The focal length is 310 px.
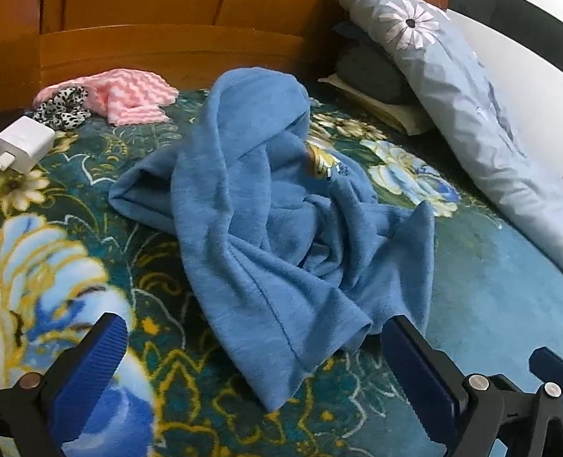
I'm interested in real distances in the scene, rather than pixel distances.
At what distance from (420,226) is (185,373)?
18.5cm

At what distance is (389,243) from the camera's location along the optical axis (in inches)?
9.15

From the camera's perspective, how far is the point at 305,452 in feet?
0.44

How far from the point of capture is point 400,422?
0.522ft

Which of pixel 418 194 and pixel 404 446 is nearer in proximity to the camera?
pixel 404 446

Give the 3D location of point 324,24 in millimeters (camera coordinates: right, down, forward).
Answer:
(112, -470, 596)

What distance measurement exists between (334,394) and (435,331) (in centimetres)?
11.9

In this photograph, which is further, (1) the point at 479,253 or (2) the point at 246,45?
(2) the point at 246,45

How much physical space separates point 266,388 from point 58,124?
1.082ft

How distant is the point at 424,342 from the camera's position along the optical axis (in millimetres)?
92

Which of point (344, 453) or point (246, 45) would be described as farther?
point (246, 45)

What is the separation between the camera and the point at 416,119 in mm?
590

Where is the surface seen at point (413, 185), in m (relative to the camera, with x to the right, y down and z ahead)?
(0.207, -0.066, 0.445)

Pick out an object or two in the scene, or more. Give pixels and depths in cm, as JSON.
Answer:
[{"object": "spotted scrunchie", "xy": [61, 108], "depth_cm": 26.1}, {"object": "white charger", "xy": [21, 146], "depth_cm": 19.5}, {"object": "rolled light-blue quilt", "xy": [472, 98], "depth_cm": 48.1}, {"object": "pink cloth", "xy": [131, 98], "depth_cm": 34.7}, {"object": "floral bedspread", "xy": [46, 253], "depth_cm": 16.4}, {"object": "blue garment", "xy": [261, 203], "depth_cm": 18.1}]

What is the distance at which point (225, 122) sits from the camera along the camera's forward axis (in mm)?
172

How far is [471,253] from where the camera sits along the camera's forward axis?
0.35 meters

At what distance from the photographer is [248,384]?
148 millimetres

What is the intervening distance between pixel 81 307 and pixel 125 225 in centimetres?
7.8
